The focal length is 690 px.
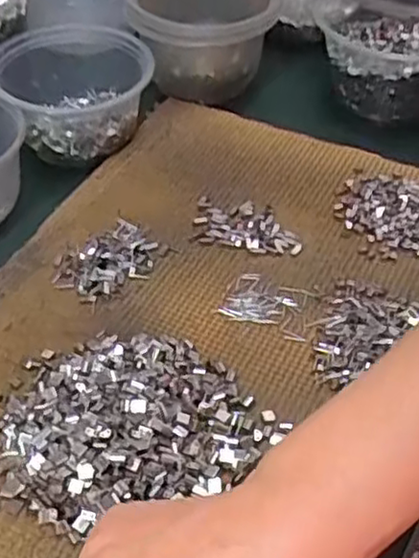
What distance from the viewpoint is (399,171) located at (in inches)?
19.10

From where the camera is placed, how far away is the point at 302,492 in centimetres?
23.1

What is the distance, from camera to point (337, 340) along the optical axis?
0.374 m

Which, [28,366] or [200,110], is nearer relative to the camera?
[28,366]

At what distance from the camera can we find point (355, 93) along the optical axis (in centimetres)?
54.2

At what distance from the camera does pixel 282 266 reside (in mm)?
422

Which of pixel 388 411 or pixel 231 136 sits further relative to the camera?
pixel 231 136

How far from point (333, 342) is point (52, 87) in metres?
0.309

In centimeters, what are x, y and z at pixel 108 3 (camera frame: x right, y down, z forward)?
(-7.7, -20.6, 55.4)

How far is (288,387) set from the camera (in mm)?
359

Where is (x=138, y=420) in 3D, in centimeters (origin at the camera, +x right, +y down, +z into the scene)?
(-3.4, 6.8, 32.2)

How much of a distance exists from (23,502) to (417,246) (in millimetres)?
279

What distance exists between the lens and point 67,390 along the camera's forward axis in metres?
0.342

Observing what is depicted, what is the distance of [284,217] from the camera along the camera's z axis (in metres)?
0.456

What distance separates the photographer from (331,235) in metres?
0.447

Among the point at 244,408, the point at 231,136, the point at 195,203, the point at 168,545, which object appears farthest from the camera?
the point at 231,136

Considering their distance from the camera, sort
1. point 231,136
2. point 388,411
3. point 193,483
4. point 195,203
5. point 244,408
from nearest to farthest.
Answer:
point 388,411
point 193,483
point 244,408
point 195,203
point 231,136

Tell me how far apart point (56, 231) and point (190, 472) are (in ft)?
0.662

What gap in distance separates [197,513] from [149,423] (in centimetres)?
9.4

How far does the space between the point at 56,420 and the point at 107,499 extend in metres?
0.052

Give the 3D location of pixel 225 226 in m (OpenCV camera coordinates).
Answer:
(0.010, -0.032, 0.448)

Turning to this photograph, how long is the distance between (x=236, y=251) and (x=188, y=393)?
4.76 inches

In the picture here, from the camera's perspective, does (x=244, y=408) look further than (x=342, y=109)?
No
